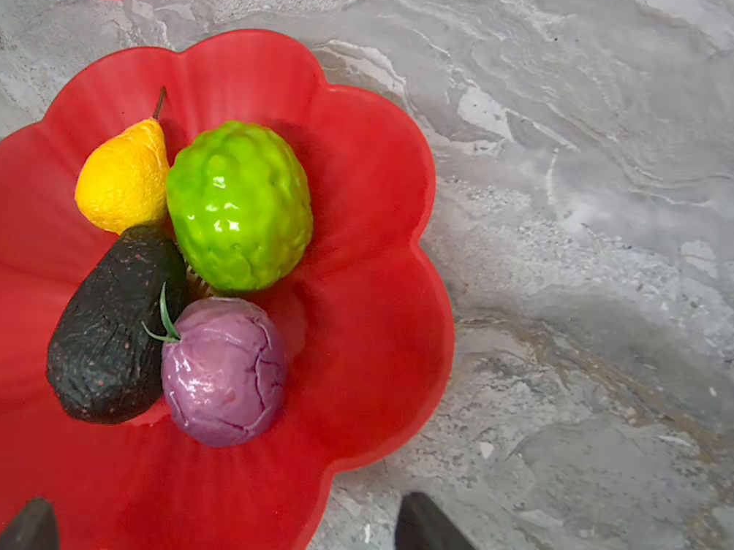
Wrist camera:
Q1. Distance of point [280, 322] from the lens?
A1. 0.243 m

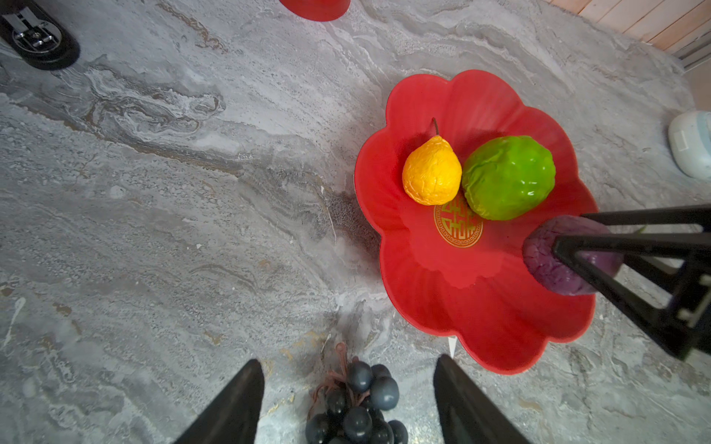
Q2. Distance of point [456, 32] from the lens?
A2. 0.327 m

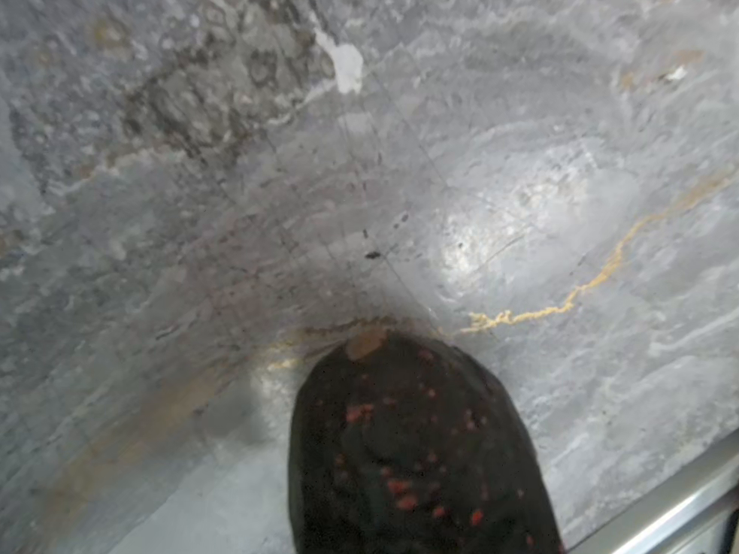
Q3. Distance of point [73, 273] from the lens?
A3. 0.105 m

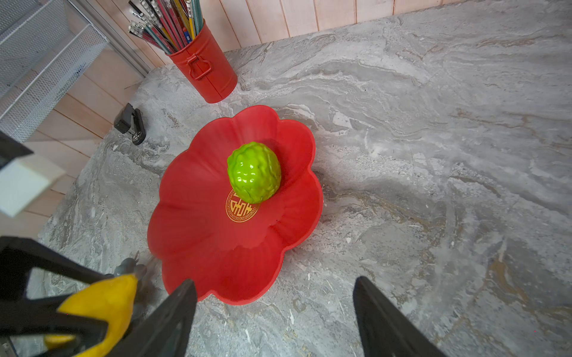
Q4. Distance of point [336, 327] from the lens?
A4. 0.195 m

